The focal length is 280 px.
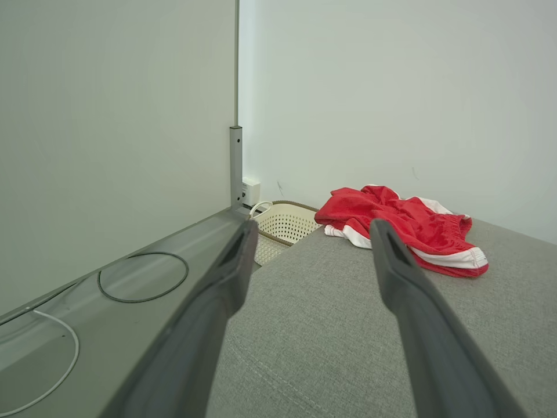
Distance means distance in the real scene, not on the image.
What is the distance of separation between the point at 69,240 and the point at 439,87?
91.7 cm

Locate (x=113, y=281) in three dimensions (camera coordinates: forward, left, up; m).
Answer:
(0.775, 0.439, -0.195)

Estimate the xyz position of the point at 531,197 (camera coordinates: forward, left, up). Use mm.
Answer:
(554, -568, 29)

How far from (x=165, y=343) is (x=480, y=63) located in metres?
0.771

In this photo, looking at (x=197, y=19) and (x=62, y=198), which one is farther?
(x=197, y=19)

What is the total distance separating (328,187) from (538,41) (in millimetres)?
594

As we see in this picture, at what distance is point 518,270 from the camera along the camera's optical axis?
329mm

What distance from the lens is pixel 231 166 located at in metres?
1.006

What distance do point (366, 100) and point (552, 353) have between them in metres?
0.677

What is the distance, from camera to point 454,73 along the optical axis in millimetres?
600

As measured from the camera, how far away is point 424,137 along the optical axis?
2.204ft

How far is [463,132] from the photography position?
0.615 metres

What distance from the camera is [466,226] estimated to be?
433 mm

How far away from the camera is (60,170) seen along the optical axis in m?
0.603

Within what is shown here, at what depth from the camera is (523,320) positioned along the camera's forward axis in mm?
255

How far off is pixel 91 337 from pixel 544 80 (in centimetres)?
108.8

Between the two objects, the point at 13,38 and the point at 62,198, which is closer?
the point at 13,38

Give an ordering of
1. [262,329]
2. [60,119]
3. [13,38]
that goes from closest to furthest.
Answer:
[262,329] < [13,38] < [60,119]

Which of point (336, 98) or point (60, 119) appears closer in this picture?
point (60, 119)

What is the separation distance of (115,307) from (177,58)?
64.4 cm

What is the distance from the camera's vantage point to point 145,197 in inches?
30.39

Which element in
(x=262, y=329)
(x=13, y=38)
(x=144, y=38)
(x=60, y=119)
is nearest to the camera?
(x=262, y=329)

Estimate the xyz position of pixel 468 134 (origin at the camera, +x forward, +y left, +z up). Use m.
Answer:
(0.608, -0.448, 0.178)
